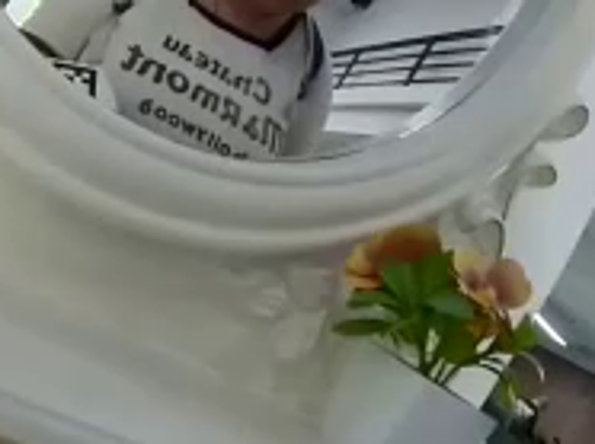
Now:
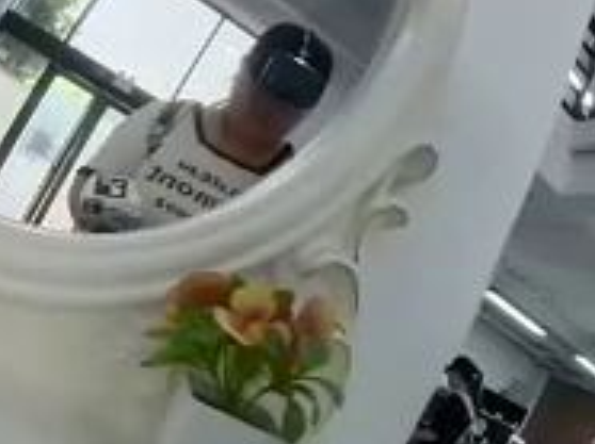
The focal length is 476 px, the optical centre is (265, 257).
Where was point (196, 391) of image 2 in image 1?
[409, 363]
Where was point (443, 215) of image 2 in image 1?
[560, 177]
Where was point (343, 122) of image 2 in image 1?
[515, 67]
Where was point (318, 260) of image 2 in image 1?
[480, 215]
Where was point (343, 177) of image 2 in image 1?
[510, 129]
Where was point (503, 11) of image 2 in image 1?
out of view
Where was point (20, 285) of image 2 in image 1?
[170, 220]
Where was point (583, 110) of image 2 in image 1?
hidden
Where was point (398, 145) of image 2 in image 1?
[561, 102]
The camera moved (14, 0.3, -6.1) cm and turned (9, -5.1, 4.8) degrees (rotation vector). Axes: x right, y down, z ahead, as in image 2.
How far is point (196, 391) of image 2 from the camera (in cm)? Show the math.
In image 1: (409, 363)
Lens distortion: small
Corrected for the turn = (409, 363) rotated by (-9, 5.1, -4.8) degrees = (477, 434)
Parallax in x = 477 − 196 = 281 px
Pixels from centre = 477 − 265 = 212 px
Depth = (focal length × move right − pixels from centre × move ahead) ÷ parallax = (476 × 14 − 212 × (-6.1)) ÷ 281 = (6664 − (-1293.2)) ÷ 281 = 7957.2 ÷ 281 = 28.3 cm
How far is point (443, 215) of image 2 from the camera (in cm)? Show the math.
In image 1: (560, 177)
Lens distortion: too large to triangulate
Estimated depth ≈ 46.1 cm
